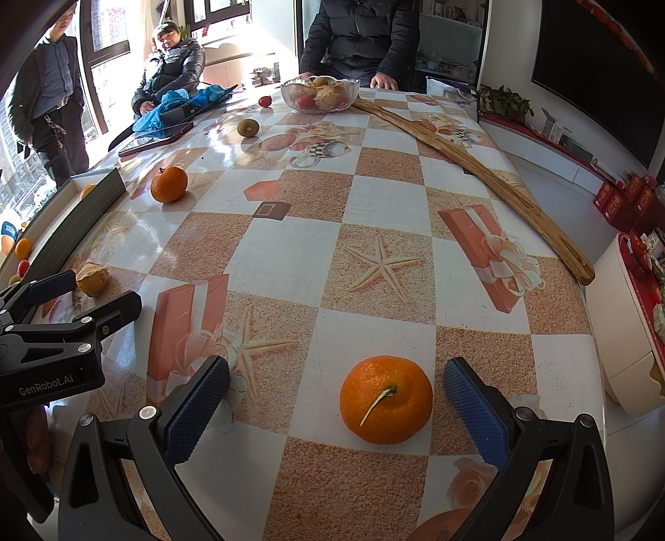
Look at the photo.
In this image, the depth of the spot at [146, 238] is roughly 0.167 m.
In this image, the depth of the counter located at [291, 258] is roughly 0.152 m.
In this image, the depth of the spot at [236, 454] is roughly 0.088 m.
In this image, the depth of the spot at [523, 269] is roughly 0.146 m.
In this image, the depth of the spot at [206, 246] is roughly 0.159 m.
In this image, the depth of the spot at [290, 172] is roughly 0.211 m.
